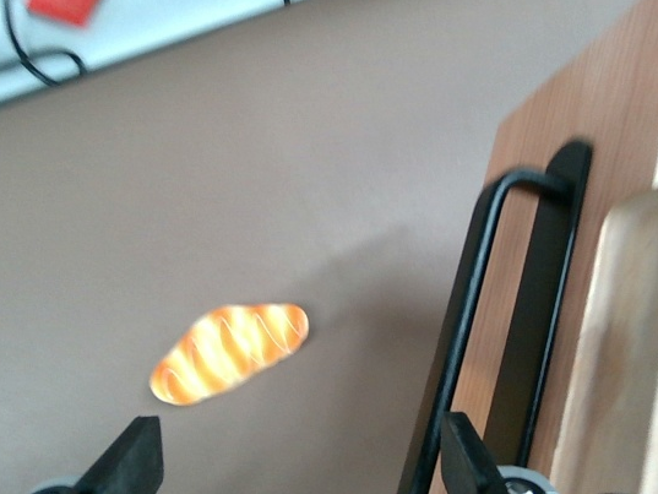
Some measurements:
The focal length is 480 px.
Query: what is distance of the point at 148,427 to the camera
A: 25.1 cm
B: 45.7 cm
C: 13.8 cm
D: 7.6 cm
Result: C
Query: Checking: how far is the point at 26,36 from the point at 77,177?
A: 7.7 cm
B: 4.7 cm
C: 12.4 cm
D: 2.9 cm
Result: C
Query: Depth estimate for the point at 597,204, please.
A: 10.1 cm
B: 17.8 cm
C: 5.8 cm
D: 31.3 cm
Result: B
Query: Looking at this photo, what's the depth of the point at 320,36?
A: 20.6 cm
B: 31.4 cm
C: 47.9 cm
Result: C
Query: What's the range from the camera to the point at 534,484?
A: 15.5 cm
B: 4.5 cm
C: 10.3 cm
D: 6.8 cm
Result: C
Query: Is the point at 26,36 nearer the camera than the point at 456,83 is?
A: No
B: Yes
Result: B
